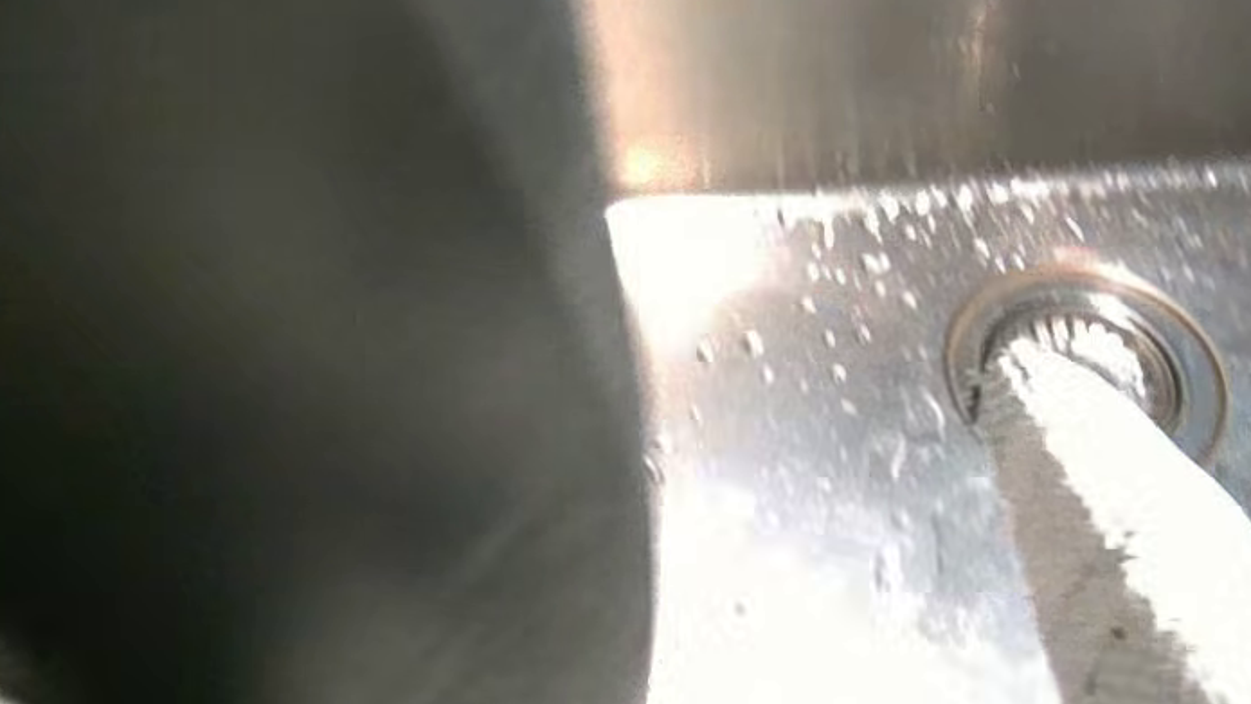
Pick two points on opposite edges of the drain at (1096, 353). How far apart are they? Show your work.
Real size ≈ 11.7 cm
Endpoints: (948, 328), (1225, 376)
Apparent size = sqrt((1225 - 948)^2 + (376 - 328)^2) = 281 px
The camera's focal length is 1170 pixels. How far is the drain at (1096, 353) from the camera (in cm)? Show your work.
Distance from the camera = focal length * real size / apparent size = 1170 * 11.7 / 281 = 48.7 cm
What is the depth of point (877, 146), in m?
0.51
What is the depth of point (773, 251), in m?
0.53
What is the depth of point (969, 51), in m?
0.47
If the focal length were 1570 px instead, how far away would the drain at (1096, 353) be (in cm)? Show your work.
Distance from the camera = focal length * real size / apparent size = 1570 * 11.7 / 281 = 65.4 cm
